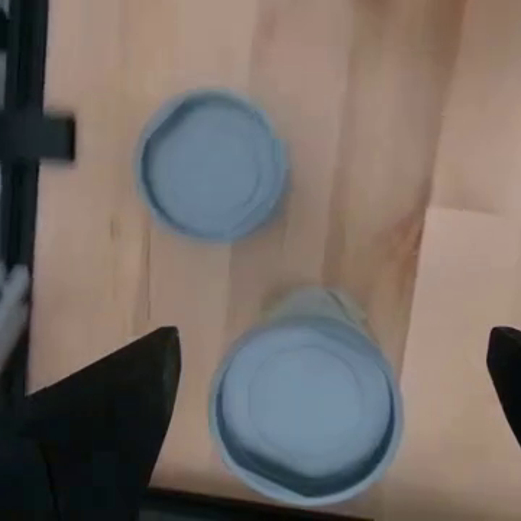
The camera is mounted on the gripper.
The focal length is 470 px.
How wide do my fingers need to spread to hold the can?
~6.2cm
